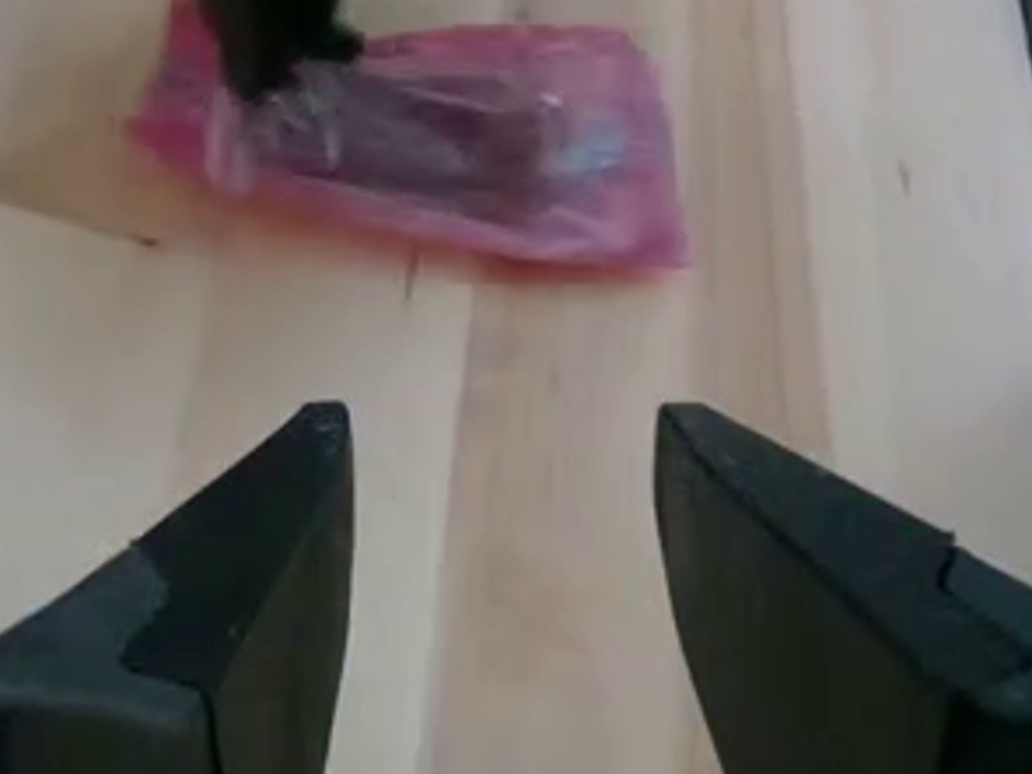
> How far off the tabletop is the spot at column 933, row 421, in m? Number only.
0.000
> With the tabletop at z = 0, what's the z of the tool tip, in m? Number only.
0.080
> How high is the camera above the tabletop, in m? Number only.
0.179
